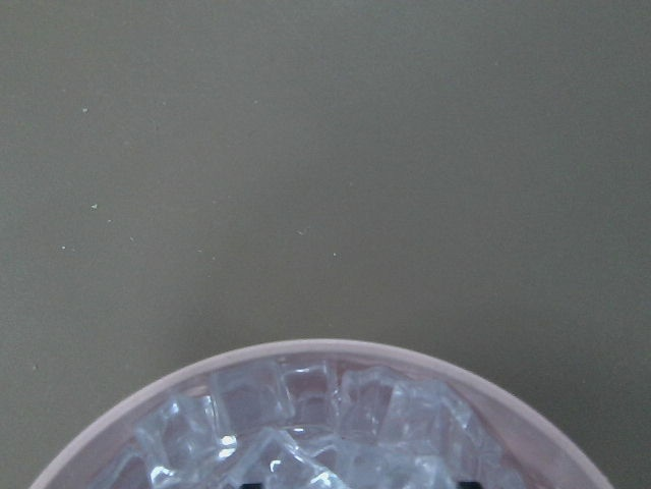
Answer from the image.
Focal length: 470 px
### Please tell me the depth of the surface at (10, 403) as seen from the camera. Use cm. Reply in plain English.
Looking through the camera, the surface at (10, 403) is about 22.3 cm away.

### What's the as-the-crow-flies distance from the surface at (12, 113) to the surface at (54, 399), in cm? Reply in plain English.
Going straight from the surface at (12, 113) to the surface at (54, 399) covers 14.4 cm.

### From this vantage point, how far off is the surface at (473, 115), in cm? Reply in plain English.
From where the picture was taken, the surface at (473, 115) is about 24.0 cm away.

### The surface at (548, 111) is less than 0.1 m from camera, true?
no

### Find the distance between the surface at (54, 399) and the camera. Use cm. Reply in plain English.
Seen from the camera, the surface at (54, 399) lies at a depth of 22.3 cm.

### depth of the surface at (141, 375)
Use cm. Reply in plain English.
From the viewpoint of this photo, the surface at (141, 375) is 22.5 cm away.

